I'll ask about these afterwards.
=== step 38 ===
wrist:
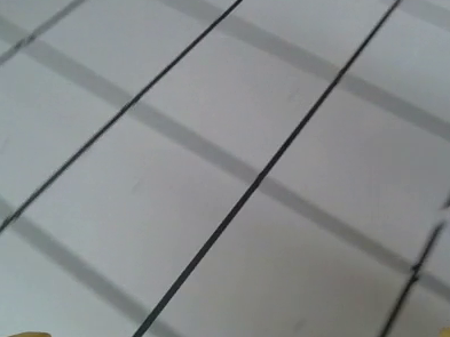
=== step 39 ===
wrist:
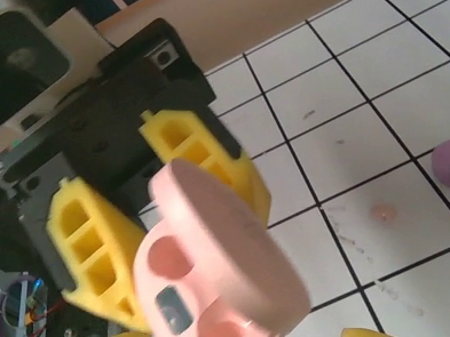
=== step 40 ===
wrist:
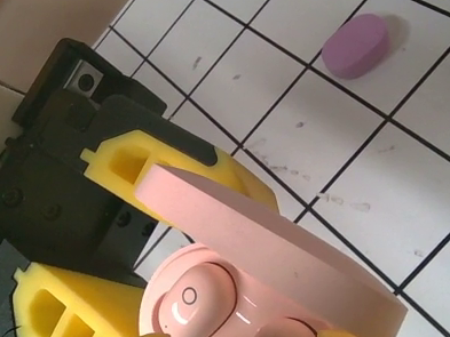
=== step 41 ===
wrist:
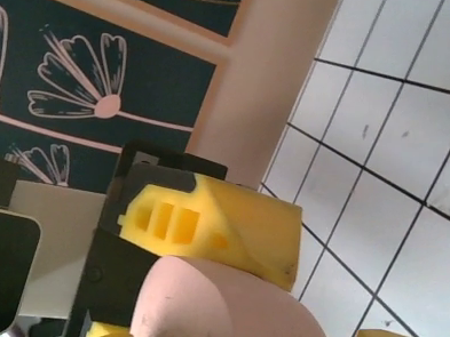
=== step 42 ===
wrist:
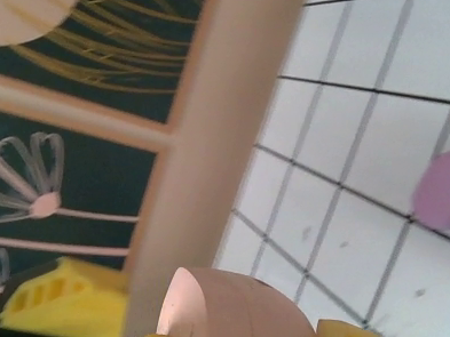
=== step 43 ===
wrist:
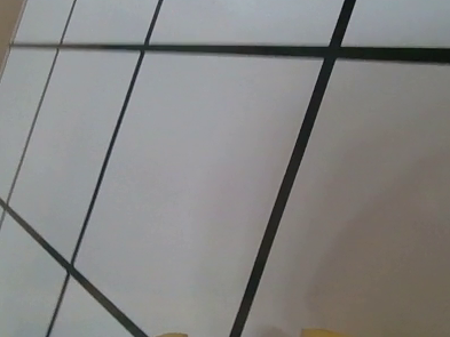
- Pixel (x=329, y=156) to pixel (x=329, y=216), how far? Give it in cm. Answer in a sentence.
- The vector from pixel (x=329, y=156) to pixel (x=329, y=216) has a length of 1.5 cm.
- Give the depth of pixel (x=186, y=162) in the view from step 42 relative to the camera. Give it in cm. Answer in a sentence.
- Seen from the camera, pixel (x=186, y=162) in the view from step 42 lies at a depth of 69.6 cm.
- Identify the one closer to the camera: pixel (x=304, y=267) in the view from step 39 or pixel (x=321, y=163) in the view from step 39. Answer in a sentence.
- Between pixel (x=321, y=163) in the view from step 39 and pixel (x=304, y=267) in the view from step 39, the nearer to the camera turns out to be pixel (x=304, y=267) in the view from step 39.
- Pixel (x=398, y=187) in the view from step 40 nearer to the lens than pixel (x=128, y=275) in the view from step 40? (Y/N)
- N.
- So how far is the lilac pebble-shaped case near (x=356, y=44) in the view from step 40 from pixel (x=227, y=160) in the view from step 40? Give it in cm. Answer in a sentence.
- Taking depth into account, the lilac pebble-shaped case near (x=356, y=44) in the view from step 40 and pixel (x=227, y=160) in the view from step 40 are 30.8 cm apart.
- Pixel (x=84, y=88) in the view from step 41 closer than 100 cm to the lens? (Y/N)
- Y.
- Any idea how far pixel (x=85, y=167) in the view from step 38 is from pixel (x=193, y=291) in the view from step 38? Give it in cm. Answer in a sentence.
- In the real scene, pixel (x=85, y=167) in the view from step 38 and pixel (x=193, y=291) in the view from step 38 are separated by 10.2 cm, point to point.
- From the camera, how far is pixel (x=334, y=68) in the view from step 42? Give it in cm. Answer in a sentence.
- Pixel (x=334, y=68) in the view from step 42 sits 51.9 cm from the camera.
